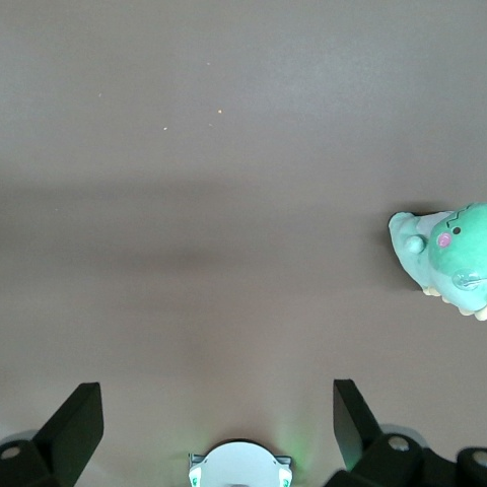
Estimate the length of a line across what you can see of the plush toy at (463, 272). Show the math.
Actual span ≈ 12.4 cm
Endpoints: (456, 211), (469, 315)
Span in pixels = √((469 − 456)² + (315 − 211)²) = 105 px
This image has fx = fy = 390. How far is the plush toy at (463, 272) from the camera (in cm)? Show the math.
Distance from the camera = focal length × actual span ÷ span in pixels = 390 × 12.4 ÷ 105 = 46.1 cm
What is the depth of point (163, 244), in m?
0.603
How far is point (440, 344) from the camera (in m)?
0.643
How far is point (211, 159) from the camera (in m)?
0.563
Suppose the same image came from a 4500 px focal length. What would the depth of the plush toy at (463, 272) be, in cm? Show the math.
Distance from the camera = focal length × actual span ÷ span in pixels = 4500 × 12.4 ÷ 105 = 531.4 cm
